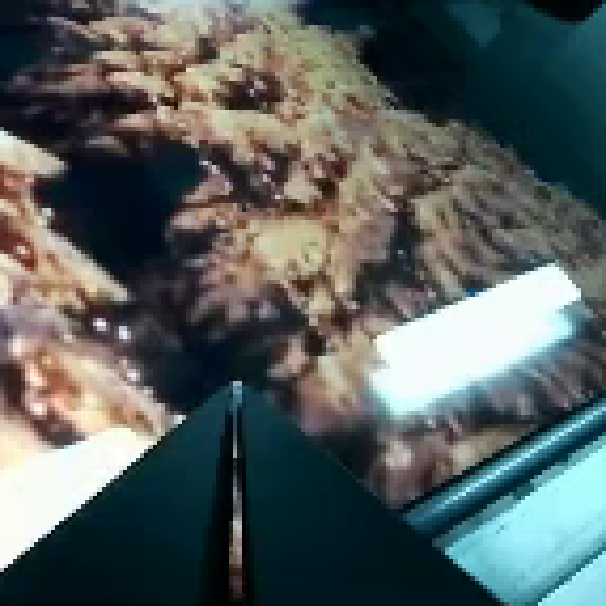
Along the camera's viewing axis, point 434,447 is 48.8 centimeters out.
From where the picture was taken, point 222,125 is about 54.2 centimeters away.
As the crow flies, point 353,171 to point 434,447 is 17.1 centimeters.
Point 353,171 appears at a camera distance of 57.6 centimeters.
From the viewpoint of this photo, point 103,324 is 43.1 centimeters away.
